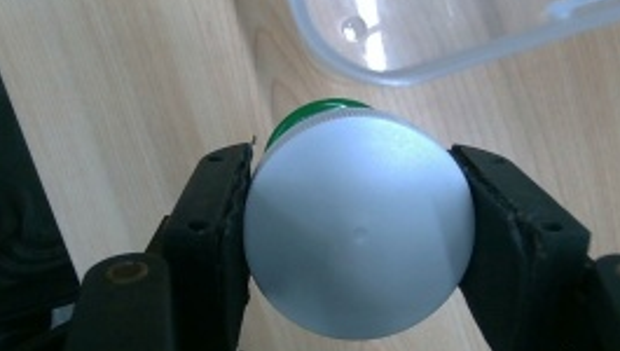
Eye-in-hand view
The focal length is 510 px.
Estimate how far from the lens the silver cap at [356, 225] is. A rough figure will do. 85 mm.
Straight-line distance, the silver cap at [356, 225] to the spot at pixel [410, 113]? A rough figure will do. 192 mm.
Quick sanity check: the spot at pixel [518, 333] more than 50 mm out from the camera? Yes.
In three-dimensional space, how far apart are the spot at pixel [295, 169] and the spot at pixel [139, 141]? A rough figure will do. 199 mm.
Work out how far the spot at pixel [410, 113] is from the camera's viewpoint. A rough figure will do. 267 mm.
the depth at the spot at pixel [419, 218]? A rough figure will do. 86 mm.
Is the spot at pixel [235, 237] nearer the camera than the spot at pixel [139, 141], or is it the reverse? The spot at pixel [235, 237].
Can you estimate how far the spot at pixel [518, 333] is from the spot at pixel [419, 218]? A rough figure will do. 22 mm.
